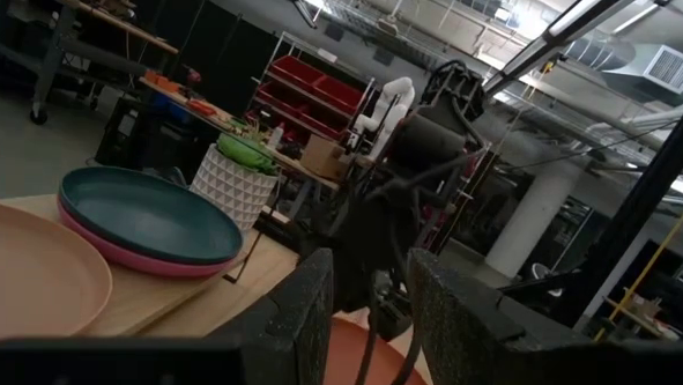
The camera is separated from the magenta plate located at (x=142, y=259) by 35 cm.
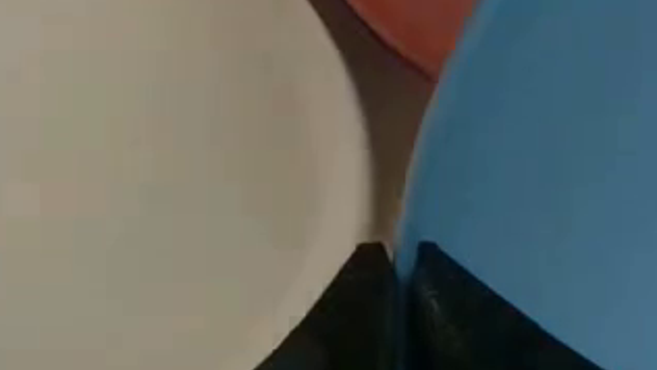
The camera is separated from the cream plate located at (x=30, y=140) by 22 cm.
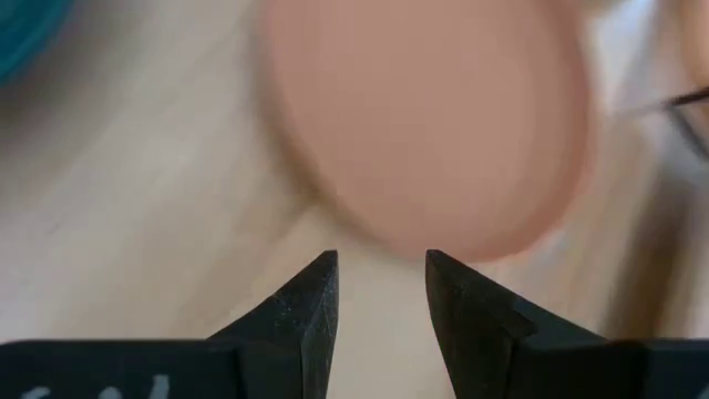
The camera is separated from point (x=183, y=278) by 12 cm.
